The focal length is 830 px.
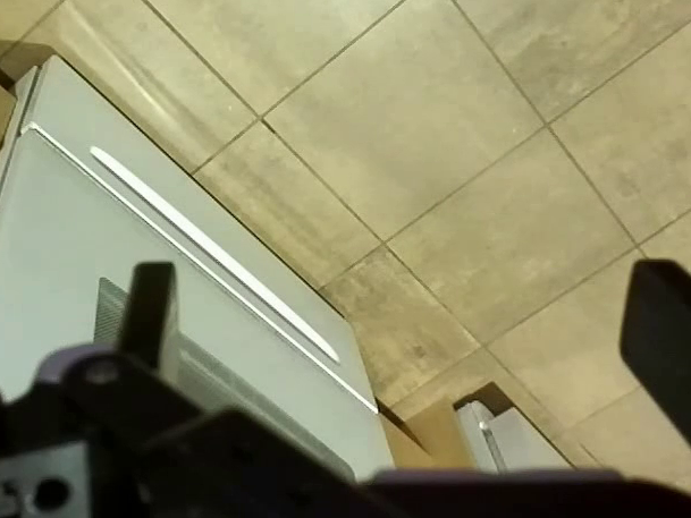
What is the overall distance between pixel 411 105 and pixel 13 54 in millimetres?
657

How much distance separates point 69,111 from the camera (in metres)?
1.163

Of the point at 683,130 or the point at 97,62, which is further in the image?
the point at 683,130

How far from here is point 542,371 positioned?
185.1 cm

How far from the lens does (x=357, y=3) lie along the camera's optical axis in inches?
51.14

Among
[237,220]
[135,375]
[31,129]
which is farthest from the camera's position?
[237,220]

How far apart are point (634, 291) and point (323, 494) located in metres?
0.097

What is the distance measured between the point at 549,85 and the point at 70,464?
143.2 centimetres

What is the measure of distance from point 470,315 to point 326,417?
0.570 meters

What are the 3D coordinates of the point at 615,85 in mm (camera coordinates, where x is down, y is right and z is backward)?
(-300, 458, -1478)

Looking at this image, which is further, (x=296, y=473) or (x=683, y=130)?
(x=683, y=130)

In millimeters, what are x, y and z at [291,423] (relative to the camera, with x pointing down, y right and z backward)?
(219, -75, -1129)

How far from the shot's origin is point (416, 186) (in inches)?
59.91

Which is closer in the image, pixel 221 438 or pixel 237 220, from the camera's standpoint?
pixel 221 438

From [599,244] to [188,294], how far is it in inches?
35.34

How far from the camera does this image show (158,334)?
12.6 centimetres

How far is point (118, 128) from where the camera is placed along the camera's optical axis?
50.17 inches

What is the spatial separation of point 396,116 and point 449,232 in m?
0.277

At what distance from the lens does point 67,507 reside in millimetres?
115

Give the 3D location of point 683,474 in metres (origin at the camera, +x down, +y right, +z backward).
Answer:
(0.511, 0.798, -2.145)

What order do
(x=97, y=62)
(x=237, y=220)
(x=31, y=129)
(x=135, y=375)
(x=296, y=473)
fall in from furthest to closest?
(x=237, y=220), (x=97, y=62), (x=31, y=129), (x=135, y=375), (x=296, y=473)

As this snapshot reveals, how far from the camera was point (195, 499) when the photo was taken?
0.089 m

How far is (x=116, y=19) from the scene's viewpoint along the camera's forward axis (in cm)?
123.1
